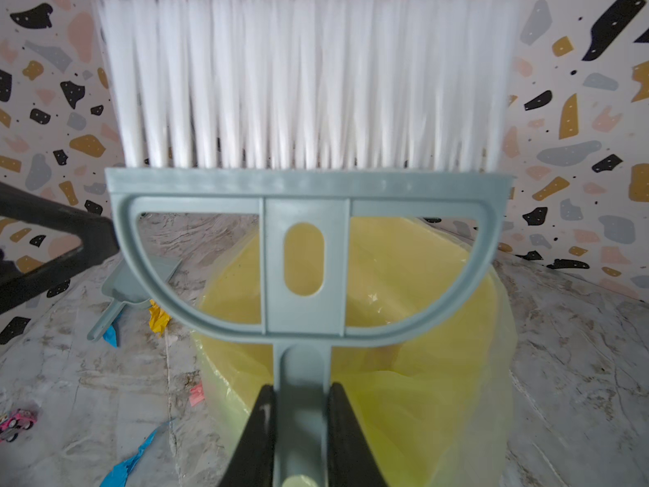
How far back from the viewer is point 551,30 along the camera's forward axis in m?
0.34

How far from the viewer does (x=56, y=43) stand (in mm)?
434

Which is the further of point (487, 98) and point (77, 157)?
point (77, 157)

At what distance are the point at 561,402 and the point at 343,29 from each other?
0.56 m

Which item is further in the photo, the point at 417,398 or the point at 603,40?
the point at 603,40

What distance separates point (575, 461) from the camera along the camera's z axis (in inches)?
15.53

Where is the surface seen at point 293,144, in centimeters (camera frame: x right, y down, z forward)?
(-0.9, -2.6, 7.6)

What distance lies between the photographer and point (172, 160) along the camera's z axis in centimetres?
7.5

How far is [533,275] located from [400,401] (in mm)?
452

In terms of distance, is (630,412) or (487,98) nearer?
(487,98)

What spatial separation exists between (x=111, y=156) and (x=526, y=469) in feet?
2.91

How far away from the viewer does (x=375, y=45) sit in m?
0.07

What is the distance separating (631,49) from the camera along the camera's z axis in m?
0.33

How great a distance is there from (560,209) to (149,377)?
0.73 meters

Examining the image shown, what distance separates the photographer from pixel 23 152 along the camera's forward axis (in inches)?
17.43

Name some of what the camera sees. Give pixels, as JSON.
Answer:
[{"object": "brush", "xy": [306, 252]}]

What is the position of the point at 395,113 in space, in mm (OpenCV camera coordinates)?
(18, -32, 75)

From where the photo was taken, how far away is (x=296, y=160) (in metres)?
0.08
